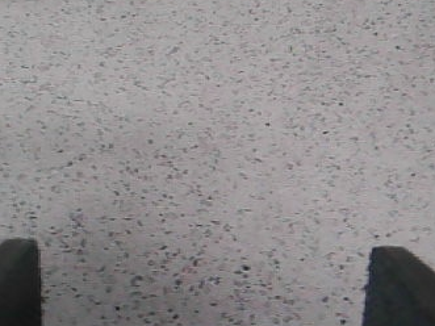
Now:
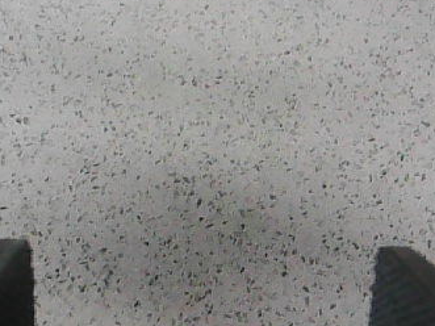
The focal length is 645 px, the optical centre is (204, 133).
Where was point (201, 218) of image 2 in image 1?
out of view
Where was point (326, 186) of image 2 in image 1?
[117, 307]
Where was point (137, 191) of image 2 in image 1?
out of view
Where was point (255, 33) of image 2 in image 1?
[33, 147]
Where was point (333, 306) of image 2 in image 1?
out of view
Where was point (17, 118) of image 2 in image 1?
out of view
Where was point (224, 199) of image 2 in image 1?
out of view
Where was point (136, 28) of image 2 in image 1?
out of view
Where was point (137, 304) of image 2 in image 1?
out of view
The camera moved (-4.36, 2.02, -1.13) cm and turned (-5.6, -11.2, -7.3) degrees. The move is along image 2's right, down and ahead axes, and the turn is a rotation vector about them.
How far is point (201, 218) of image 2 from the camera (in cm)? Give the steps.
Match in image 1: out of view, so can't triangulate
Depth by eye ≈ 28.1 cm
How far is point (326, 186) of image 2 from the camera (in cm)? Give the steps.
Match in image 1: (117, 307)
Lens distortion: small
Without the rotation = (117, 307) rotated by (5.6, 11.2, 7.3) degrees = (227, 235)
Shift in x = 227 - 326 = -99 px
Pixels from centre = 227 - 204 = 23 px
Depth = (focal length × move right - pixels from centre × move ahead) / shift = (645 × (-4.36) - 23 × (-1.13)) / (-99) = (-2812.2 - (-25.99)) / (-99) = -2786.21 / (-99) = 28.1 cm
